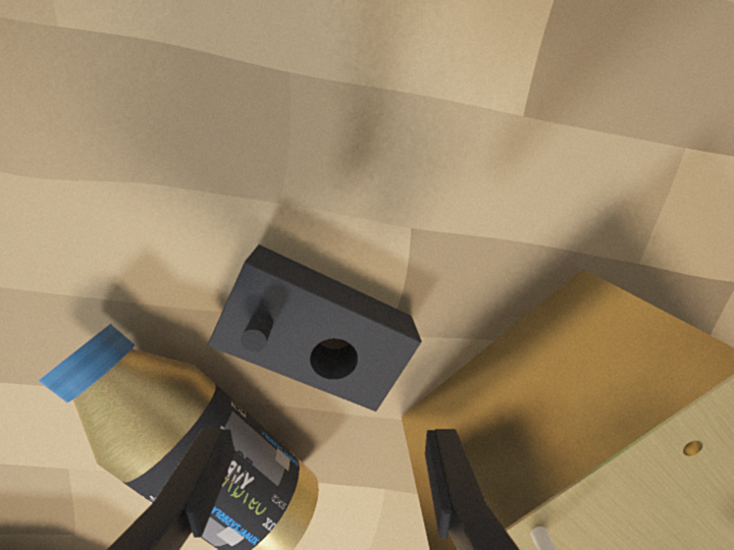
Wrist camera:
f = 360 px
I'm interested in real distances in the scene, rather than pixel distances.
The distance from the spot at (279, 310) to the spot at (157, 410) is 0.059 m.
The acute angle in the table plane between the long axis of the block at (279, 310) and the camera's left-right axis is 28 degrees.
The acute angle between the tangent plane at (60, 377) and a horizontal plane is 6 degrees.
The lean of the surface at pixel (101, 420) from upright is 65 degrees.
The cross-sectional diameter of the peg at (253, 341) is 0.009 m.
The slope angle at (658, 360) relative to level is 90 degrees.
